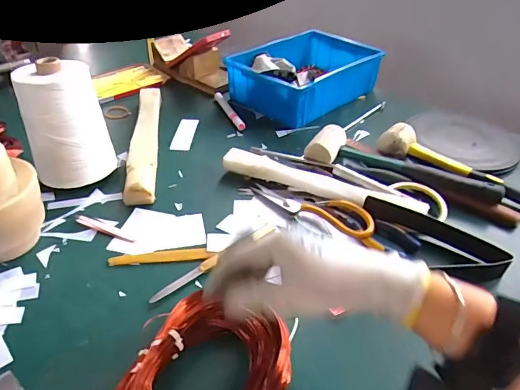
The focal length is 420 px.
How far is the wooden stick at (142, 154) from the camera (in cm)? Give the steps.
Edges: (145, 88), (138, 205)
Physical size across the line of sight ≈ 19.5 cm
Apparent size = √((145 - 138)² + (205 - 88)²) = 117 px
Depth = focal length × physical size / apparent size = 420 × 19.5 / 117 = 70.0 cm
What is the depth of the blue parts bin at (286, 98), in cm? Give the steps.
Edges: (233, 101), (384, 52)
Physical size across the line of sight ≈ 33.3 cm
Apparent size = √((384 - 233)² + (101 - 52)²) = 159 px
Depth = focal length × physical size / apparent size = 420 × 33.3 / 159 = 88.0 cm
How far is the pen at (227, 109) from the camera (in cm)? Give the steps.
Edges: (215, 93), (244, 130)
Physical size across the line of sight ≈ 9.1 cm
Apparent size = √((244 - 215)² + (130 - 93)²) = 47 px
Depth = focal length × physical size / apparent size = 420 × 9.1 / 47 = 81.3 cm
